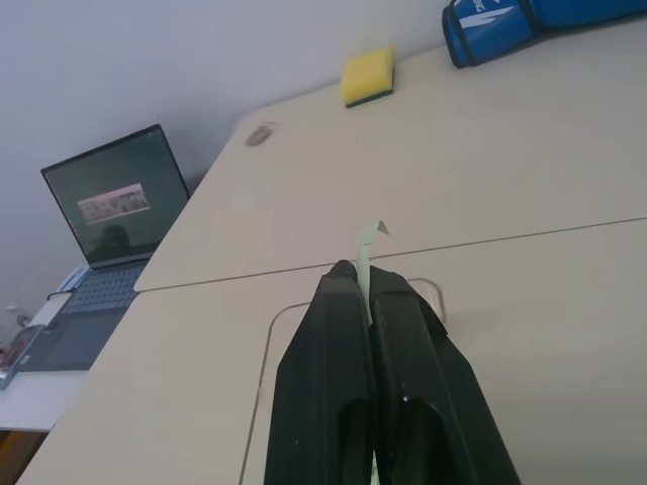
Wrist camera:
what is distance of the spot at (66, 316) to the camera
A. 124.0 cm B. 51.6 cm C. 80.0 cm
C
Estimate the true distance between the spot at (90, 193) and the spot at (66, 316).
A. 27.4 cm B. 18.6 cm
A
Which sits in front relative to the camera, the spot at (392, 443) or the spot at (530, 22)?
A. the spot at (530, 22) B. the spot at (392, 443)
B
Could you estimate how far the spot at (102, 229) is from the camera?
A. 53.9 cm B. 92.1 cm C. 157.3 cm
B
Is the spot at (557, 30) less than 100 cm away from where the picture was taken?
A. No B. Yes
B
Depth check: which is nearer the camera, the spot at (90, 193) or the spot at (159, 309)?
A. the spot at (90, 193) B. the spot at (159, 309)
B
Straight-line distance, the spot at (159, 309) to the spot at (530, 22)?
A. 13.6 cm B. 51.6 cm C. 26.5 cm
B
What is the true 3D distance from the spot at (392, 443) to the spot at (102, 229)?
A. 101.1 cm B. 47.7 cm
A
